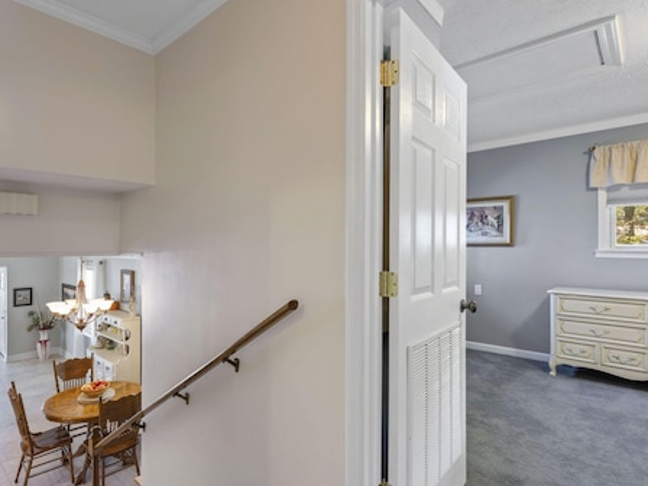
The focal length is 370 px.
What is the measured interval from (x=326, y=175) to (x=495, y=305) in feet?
14.0

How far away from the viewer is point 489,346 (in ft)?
16.5

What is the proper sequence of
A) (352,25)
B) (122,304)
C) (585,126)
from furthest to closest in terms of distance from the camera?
(122,304)
(585,126)
(352,25)

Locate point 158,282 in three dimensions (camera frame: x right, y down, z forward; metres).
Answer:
(-1.08, 0.26, 2.30)

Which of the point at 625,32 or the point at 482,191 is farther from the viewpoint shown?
the point at 482,191

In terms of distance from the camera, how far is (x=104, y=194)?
2.60 m

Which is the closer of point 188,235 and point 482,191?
point 188,235

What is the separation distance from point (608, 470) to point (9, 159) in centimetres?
382

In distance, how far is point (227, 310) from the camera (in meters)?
1.83

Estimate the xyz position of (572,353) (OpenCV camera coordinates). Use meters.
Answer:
(2.53, 1.16, 4.13)

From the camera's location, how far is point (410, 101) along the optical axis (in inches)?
59.9

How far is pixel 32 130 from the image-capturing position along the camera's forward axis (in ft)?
6.16

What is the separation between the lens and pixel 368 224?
53.0 inches

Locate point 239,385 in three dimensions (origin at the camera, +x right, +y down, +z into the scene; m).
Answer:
(-0.42, 0.70, 1.74)

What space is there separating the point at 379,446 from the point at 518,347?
410cm

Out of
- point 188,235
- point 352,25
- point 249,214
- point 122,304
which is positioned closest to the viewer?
point 352,25

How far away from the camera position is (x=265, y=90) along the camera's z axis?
5.61 ft

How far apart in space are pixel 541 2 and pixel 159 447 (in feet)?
11.2

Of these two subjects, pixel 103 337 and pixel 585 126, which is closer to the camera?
pixel 585 126

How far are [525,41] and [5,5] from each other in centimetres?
307

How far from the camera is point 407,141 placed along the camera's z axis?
1480 millimetres

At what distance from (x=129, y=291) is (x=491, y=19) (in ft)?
17.2

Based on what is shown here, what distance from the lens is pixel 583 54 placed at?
2.93 m
